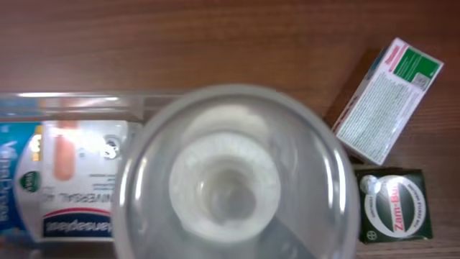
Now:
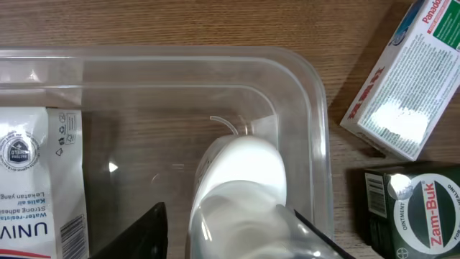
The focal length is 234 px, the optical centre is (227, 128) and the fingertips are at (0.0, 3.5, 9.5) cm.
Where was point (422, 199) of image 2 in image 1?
[387, 194]
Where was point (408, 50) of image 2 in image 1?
[374, 83]
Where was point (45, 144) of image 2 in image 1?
[125, 144]
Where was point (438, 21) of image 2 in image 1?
[397, 63]
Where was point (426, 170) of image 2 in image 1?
[390, 172]
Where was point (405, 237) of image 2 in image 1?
[373, 223]
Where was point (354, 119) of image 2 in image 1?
[334, 133]
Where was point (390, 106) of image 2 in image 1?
[361, 124]
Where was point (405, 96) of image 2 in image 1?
[372, 116]
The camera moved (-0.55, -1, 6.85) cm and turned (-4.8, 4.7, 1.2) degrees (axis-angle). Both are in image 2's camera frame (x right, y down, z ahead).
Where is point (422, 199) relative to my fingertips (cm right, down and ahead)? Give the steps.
Same point in image 1: (387, 194)
Lens distortion: small
Without the rotation = (387, 194) rotated by (4.8, -4.7, -1.2) degrees = (359, 168)
Shift in x = 359 - 422 = -63 px
Pixels from centre = 359 - 227 = 132 px
Depth = (focal length * move right - pixels from centre * move ahead) / shift = (234 * (-0.55) - 132 * 6.85) / (-63) = (-128.7 - 904.2) / (-63) = -1032.9 / (-63) = 16.4 cm
Right of the camera ~ 13.9 cm
Down from the camera ~ 5.0 cm
From the fingertips = (right, down, depth) - fingertips = (13.9, 5.0, 16.4) - (0.0, 3.5, 9.5) = (13.9, 1.5, 6.9) cm
If I closed now, would that point be between the fingertips? no
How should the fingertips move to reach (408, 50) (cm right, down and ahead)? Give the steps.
Same point in image 1: (374, 83)
Lens distortion: small
Without the rotation = (374, 83) rotated by (4.8, -4.7, -1.2) degrees = (350, 62)
Shift in x = 350 - 408 = -58 px
Pixels from centre = 350 - 227 = 123 px
Depth = (focal length * move right - pixels from centre * move ahead) / shift = (234 * (-0.55) - 123 * 6.85) / (-58) = (-128.7 - 842.55) / (-58) = -971.25 / (-58) = 16.7 cm
Right of the camera ~ 13.1 cm
Down from the camera ~ -5.7 cm
From the fingertips = (right, down, depth) - fingertips = (13.1, -5.7, 16.7) - (0.0, 3.5, 9.5) = (13.1, -9.2, 7.2) cm
If I closed now, would that point be between the fingertips? no
